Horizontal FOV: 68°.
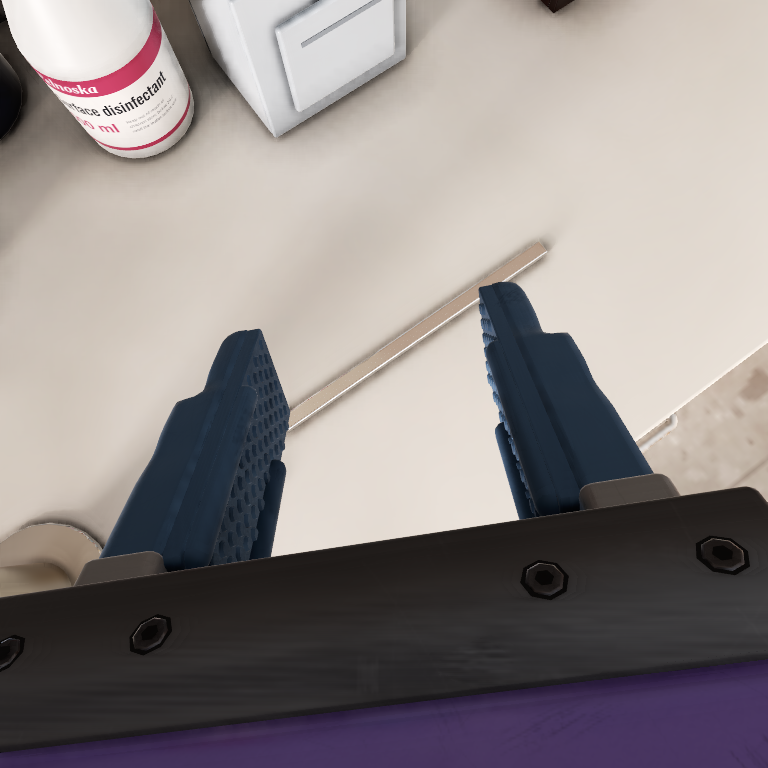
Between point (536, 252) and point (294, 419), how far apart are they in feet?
0.740

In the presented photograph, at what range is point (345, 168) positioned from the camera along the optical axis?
0.474m

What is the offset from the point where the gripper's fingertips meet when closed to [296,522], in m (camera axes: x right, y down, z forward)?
(-0.061, 0.107, 0.254)

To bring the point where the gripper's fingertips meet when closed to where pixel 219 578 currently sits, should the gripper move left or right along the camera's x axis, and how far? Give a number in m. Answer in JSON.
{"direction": "left", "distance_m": 0.018}

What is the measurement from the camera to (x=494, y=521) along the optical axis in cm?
40.3

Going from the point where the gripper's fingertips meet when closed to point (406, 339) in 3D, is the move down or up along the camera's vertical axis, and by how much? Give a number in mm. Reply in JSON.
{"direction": "up", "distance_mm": 25}

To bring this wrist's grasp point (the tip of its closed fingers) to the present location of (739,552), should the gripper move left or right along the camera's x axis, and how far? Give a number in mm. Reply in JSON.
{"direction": "right", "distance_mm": 37}

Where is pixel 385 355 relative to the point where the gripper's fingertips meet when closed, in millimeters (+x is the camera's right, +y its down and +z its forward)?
(3, -13, 275)

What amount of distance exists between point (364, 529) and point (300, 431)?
0.279 ft

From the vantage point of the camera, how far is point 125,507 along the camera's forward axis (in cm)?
9.8

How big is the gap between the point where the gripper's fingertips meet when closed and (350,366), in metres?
0.282

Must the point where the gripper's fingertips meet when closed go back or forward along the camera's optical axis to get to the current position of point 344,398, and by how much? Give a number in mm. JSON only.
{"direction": "forward", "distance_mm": 275}

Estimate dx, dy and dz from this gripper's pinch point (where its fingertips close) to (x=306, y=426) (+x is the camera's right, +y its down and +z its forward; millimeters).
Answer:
(-56, 40, 271)

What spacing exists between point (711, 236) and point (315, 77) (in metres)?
0.332

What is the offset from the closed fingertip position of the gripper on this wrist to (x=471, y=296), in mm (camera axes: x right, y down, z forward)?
(68, -59, 284)

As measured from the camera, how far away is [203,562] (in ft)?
0.289

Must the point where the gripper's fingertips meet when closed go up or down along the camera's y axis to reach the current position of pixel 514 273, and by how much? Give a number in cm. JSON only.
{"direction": "up", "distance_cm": 7.7}

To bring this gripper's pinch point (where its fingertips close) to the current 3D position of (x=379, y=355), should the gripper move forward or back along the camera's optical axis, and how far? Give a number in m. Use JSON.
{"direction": "forward", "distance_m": 0.276}

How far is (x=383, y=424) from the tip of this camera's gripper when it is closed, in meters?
0.272

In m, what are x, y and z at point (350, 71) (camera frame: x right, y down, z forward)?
(-0.027, -0.251, 0.459)
